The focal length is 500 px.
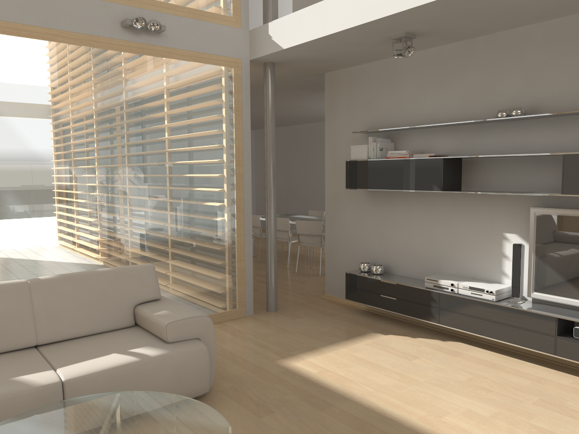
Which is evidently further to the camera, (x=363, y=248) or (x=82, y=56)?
(x=363, y=248)

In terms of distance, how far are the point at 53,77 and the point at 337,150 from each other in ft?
10.0

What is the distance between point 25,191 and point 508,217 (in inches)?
156

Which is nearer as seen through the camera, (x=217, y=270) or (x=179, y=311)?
(x=179, y=311)

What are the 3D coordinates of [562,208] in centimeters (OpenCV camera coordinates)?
(213, -7, 391)

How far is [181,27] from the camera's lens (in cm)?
471

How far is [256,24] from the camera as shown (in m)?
8.71

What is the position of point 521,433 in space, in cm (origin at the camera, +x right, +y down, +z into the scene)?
(136, 127, 293)

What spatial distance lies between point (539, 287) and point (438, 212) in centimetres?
116

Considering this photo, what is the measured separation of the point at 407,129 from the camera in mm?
4909

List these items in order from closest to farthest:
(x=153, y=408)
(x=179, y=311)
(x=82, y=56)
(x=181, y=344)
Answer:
(x=153, y=408) → (x=181, y=344) → (x=179, y=311) → (x=82, y=56)

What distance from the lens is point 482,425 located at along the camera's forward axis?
120 inches

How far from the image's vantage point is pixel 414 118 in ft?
16.3

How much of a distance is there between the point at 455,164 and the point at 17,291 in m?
3.62

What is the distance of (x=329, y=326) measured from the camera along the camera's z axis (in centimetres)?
501

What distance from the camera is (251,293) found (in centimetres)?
540

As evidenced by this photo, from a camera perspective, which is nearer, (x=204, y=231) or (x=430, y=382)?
(x=430, y=382)

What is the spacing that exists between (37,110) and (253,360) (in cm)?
266

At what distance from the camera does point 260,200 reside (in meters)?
13.7

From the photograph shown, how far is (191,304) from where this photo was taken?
4.96 meters

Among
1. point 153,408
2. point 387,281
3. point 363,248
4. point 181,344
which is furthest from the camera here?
point 363,248

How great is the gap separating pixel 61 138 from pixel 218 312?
2.25 metres

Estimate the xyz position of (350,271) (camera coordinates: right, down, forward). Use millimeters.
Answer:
(659, 591, 5432)
